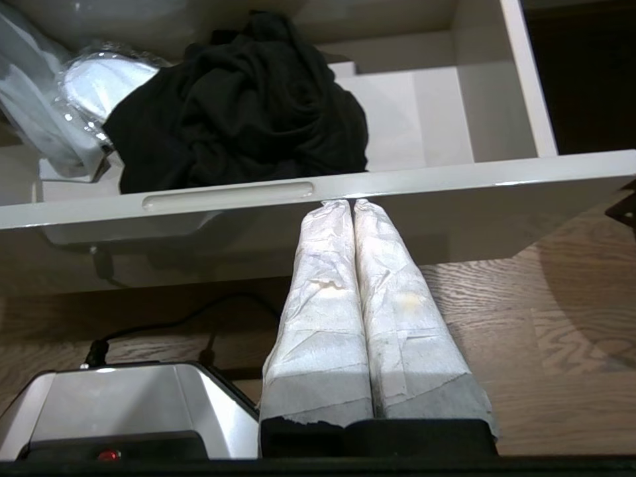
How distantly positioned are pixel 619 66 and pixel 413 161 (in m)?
0.788

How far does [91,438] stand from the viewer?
1.948 ft

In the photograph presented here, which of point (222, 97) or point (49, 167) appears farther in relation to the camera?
point (49, 167)

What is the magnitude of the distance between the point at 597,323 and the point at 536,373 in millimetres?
160

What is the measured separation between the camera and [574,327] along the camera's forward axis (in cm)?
82.8

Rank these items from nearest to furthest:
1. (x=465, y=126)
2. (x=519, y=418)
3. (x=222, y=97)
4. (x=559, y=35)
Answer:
(x=222, y=97)
(x=465, y=126)
(x=519, y=418)
(x=559, y=35)

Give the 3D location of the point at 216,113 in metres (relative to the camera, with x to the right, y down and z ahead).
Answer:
(-0.094, -0.116, 0.399)

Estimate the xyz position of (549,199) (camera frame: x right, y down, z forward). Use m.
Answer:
(0.179, -0.030, 0.329)

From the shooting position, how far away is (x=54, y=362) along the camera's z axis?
0.889m

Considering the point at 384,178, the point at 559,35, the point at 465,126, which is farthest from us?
the point at 559,35

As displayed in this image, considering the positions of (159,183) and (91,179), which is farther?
(91,179)

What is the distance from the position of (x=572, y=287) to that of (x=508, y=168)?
68.0cm

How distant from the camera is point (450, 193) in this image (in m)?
0.305

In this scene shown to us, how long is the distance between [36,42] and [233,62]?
29.8cm

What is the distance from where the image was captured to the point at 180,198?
0.311m

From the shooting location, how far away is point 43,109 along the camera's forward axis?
21.13 inches

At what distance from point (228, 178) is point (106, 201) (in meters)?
0.129

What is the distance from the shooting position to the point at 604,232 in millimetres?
877

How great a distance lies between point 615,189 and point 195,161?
36.5 centimetres

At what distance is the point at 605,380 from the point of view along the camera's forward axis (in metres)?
0.800

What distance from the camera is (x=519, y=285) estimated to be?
33.81 inches

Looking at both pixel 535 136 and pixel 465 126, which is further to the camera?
pixel 465 126

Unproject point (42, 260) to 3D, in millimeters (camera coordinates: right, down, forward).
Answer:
(-258, 20, 395)
